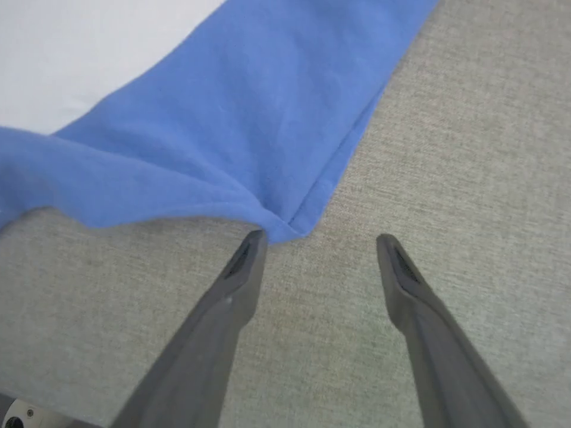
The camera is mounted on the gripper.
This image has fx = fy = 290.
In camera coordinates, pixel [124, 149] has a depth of 0.115 m.
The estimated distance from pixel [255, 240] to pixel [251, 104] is 0.053 m.
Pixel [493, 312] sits 0.108 m from the camera.
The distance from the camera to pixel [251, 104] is 0.114 m.
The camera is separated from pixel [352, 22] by 0.113 m.
